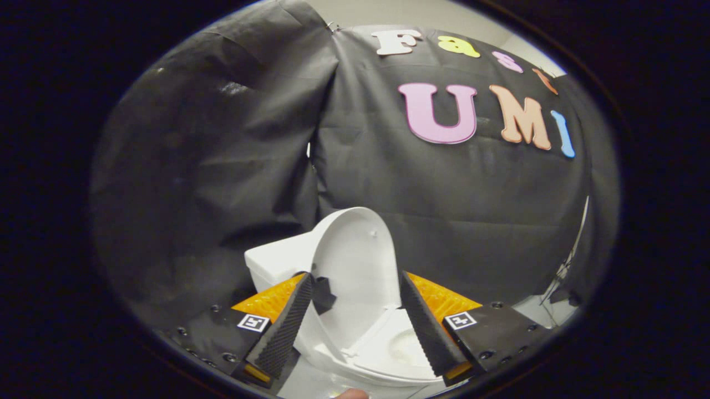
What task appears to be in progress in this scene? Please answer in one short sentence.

The gripper appears to be opening or closing the lid of a white toilet.

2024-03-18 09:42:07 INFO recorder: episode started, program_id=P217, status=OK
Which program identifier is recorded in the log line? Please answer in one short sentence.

The recorded program identifier is P217.

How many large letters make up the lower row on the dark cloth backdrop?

Three letters.

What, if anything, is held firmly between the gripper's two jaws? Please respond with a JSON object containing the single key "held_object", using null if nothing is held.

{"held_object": null}

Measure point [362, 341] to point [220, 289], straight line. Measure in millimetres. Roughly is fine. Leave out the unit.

384

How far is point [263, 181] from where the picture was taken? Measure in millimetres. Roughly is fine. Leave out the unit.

452

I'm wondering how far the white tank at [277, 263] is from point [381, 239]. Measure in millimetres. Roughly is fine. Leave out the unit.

293

